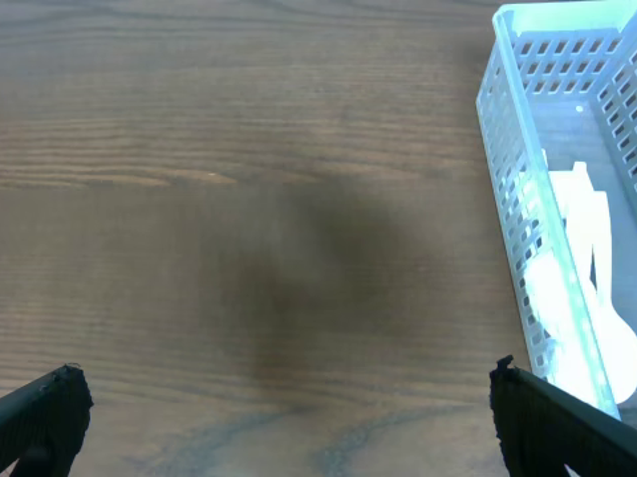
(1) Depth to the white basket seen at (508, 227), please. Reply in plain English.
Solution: I'd estimate 0.340 metres.
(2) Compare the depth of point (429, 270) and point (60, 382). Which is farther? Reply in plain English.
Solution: It's point (429, 270).
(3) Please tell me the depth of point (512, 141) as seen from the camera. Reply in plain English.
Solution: I'd say 0.322 metres.
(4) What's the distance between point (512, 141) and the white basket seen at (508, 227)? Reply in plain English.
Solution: 0.065 metres
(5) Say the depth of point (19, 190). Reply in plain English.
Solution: About 0.371 metres.
